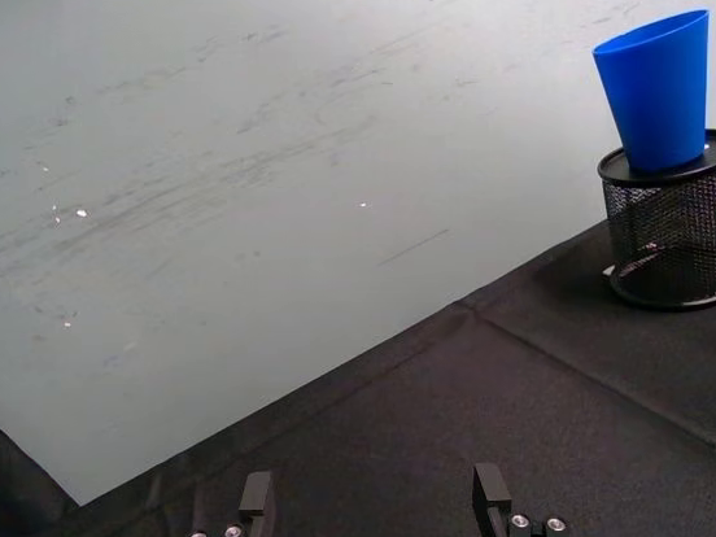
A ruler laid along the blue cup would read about 0.09 metres.
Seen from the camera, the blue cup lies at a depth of 0.29 metres.
